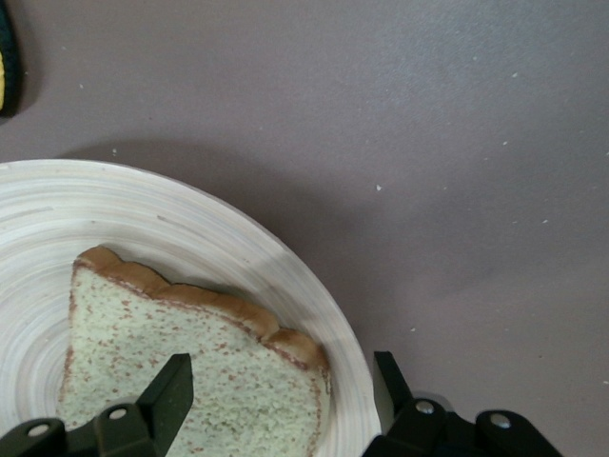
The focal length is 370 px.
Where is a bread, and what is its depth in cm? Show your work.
Location: (261, 373)
Opposite edges: (71, 332), (328, 407)
Size in pixels = sqrt((328 - 71)^2 + (407 - 332)^2) = 268 px
Actual size ≈ 13.1 cm
Distance = focal length * actual size / size in pixels = 370 * 13.1 / 268 = 18.1 cm
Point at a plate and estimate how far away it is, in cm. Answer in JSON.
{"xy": [62, 207], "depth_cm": 17.3}
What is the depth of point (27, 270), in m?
0.189
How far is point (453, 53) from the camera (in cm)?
18.4
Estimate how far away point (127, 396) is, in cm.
18.3
